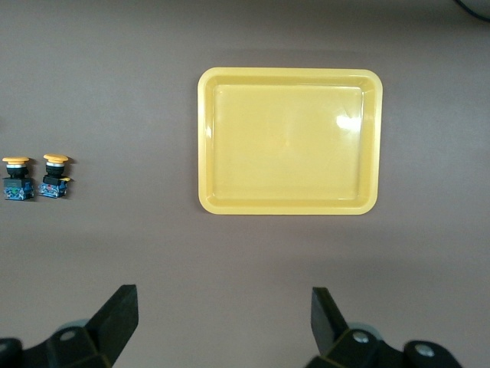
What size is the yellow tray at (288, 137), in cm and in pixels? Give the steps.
True span ~ 33.7 cm
Edges: (198, 141), (379, 141)
Apparent span = 379 - 198 = 181 px
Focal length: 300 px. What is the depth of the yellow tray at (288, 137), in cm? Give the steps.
Depth = focal length * true span / apparent span = 300 * 33.7 / 181 = 55.9 cm
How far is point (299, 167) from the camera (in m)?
0.575
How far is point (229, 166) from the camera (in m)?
0.573
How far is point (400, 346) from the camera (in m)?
0.612
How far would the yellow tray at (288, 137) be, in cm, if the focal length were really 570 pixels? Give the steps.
Depth = focal length * true span / apparent span = 570 * 33.7 / 181 = 106.1 cm
